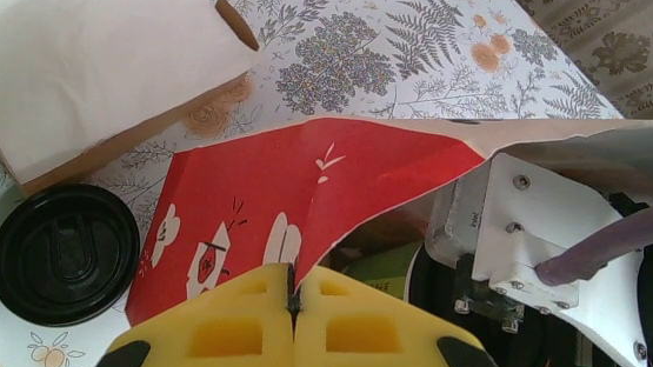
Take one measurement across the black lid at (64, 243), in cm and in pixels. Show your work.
True size ≈ 8.9 cm
Opposite edges: (64, 186), (64, 325)
Size in the image = 325 - 186 = 139 px
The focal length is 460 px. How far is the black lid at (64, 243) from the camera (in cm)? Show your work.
Depth = focal length · true size / size in the image = 460 · 8.9 / 139 = 29.5 cm
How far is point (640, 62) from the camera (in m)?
0.628
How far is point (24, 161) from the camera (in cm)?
29.6
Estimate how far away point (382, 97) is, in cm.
48.6
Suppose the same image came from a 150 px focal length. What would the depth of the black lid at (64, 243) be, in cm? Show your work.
Depth = focal length · true size / size in the image = 150 · 8.9 / 139 = 9.6 cm
